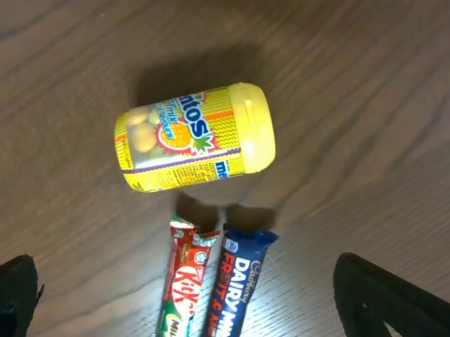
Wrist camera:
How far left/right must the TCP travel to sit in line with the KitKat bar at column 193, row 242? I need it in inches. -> 0.3 inches to the right
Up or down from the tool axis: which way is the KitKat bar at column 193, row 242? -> down
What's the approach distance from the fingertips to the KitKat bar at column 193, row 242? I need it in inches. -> 4.2 inches
